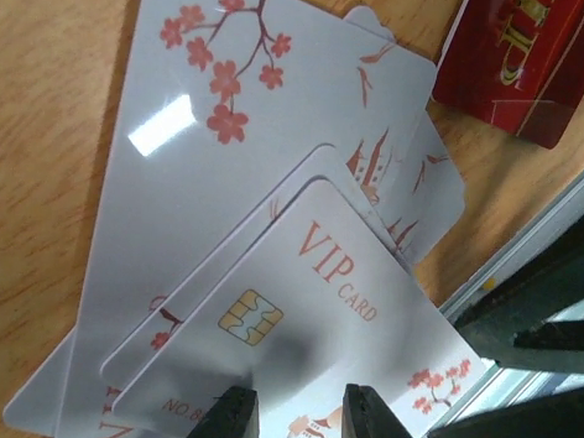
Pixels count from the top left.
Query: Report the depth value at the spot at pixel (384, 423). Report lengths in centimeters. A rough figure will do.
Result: Around 7 cm
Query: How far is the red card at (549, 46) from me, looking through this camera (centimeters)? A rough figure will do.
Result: Around 10 cm
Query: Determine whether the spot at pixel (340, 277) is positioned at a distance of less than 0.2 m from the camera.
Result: Yep
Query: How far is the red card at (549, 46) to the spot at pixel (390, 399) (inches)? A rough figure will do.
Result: Around 4 in
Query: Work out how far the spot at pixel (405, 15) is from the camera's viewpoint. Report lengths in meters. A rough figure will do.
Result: Around 0.08 m
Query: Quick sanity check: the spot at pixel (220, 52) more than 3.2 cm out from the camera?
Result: Yep
